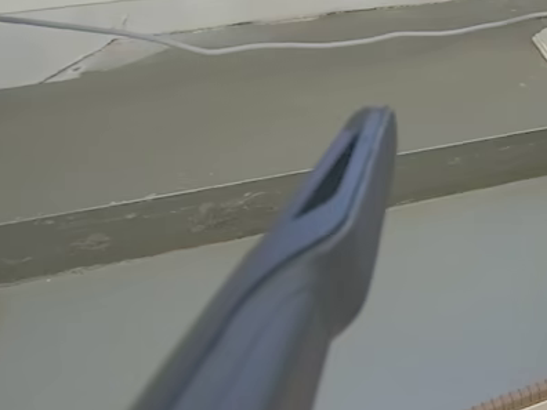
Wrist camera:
Operator: closer one? pixel 71,322 / pixel 50,86
Robot: Pixel 71,322.
Operator: What's the distance between pixel 363,354 and pixel 71,322?
Robot: 26.9 centimetres.
Operator: distance from pixel 253,188 to pixel 50,86?
Robot: 31.8 centimetres.
Operator: From the camera, how far is pixel 409,36?
Robot: 86.6 centimetres.
Operator: How far away from the viewer does pixel 253,188 sit?
Robot: 71.6 centimetres.
Operator: Nearer to camera: pixel 107,253, or pixel 363,354?
Robot: Pixel 363,354.
